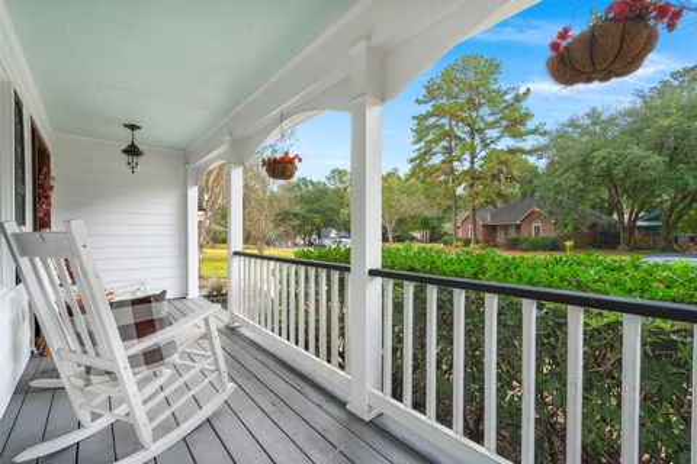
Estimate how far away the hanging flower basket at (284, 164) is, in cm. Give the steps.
Edges: (261, 161), (301, 161)
Real size: about 34.0 cm
Size in the image = 301 - 261 = 40 px
Focal length: about 350 px
Distance = focal length * real size / size in the image = 350 * 34.0 / 40 = 297.5 cm
